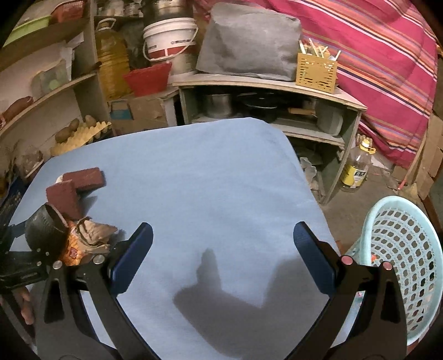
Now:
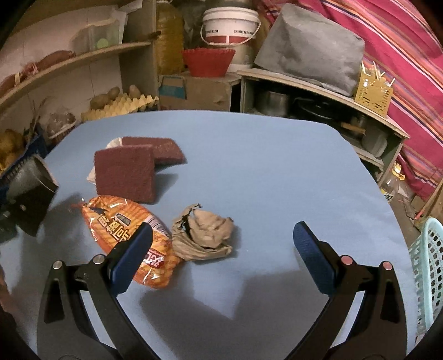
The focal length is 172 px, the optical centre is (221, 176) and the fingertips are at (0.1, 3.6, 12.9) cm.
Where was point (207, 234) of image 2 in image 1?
[87, 235]
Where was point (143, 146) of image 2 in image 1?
[67, 181]
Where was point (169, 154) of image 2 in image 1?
[91, 182]
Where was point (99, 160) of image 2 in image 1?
[49, 195]
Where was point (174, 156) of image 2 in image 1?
[94, 182]
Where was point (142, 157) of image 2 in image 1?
[67, 189]
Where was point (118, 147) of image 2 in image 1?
[55, 184]
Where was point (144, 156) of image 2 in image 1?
[68, 189]
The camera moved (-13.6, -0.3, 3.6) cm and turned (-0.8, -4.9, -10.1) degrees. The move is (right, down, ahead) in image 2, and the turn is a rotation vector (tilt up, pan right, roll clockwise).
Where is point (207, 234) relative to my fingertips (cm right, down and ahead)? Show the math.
Match in image 1: (87, 235)
Lens distortion: too large to triangulate
Estimated depth ~ 11.8 cm
Right of the camera ~ -1.0 cm
Down from the camera ~ 4.2 cm
Offset = (right, down, depth) - fingertips = (-1.0, 4.2, 11.8) - (0.1, 3.6, 12.9) = (-1.1, 0.6, -1.1) cm
If I closed now, would that point be between the fingertips? yes
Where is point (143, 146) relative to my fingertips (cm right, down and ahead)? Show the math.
Match in image 1: (67, 181)
Lens distortion: too large to triangulate
Estimated depth ~ 16.5 cm
Right of the camera ~ -8.2 cm
Down from the camera ~ -3.2 cm
Offset = (right, down, depth) - fingertips = (-8.2, -3.2, 16.5) - (0.1, 3.6, 12.9) = (-8.3, -6.8, 3.6) cm
If I closed now, would that point be between the fingertips? no
